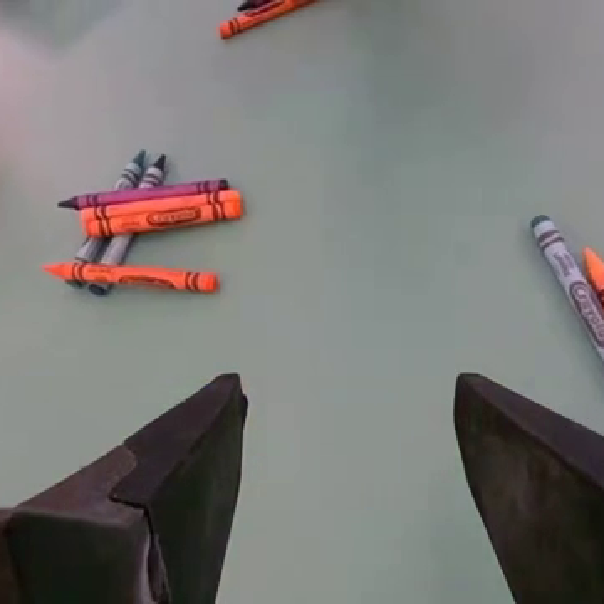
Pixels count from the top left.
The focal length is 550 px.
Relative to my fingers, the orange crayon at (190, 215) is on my left.
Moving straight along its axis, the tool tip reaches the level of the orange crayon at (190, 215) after 0.184 metres.
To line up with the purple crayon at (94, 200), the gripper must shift left.
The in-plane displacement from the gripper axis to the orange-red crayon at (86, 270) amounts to 0.119 metres left and 0.020 metres down.
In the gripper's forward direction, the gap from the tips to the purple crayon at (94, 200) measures 0.197 metres.
